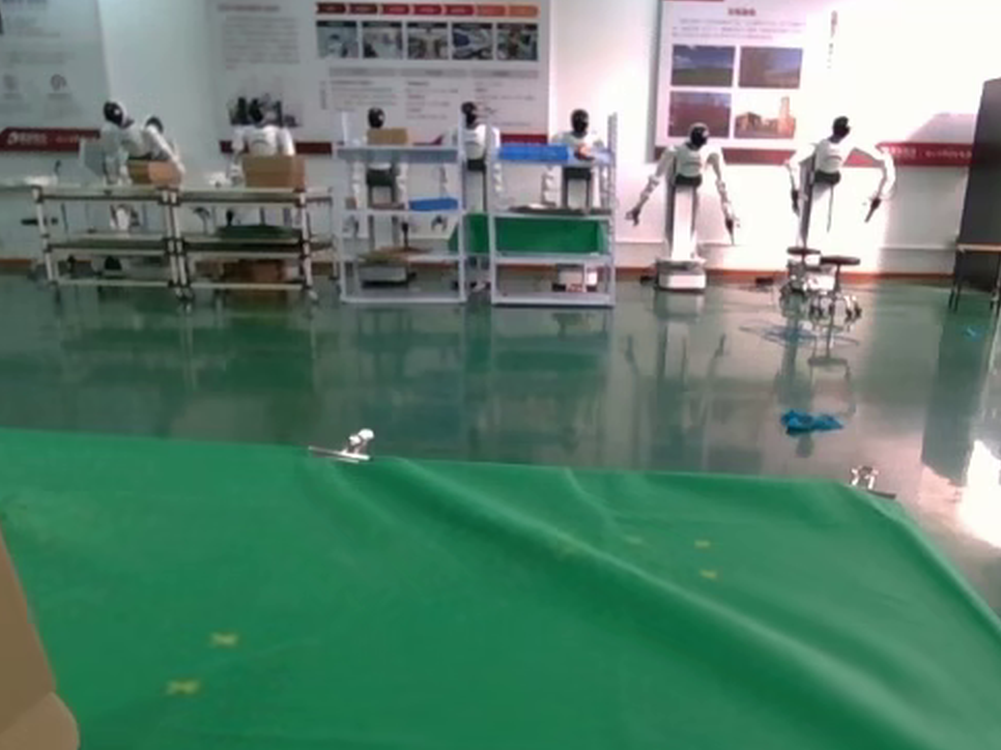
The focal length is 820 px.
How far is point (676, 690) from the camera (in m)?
0.495
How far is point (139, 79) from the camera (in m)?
5.073
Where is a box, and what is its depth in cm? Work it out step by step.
Pixel: (264, 168)
Endpoints: (243, 172), (303, 172)
Size in pixels = 303 - 243 = 60 px
Real size ≈ 35.0 cm
Distance = focal length * real size / size in pixels = 820 * 35.0 / 60 = 478.3 cm
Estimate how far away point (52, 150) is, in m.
5.110
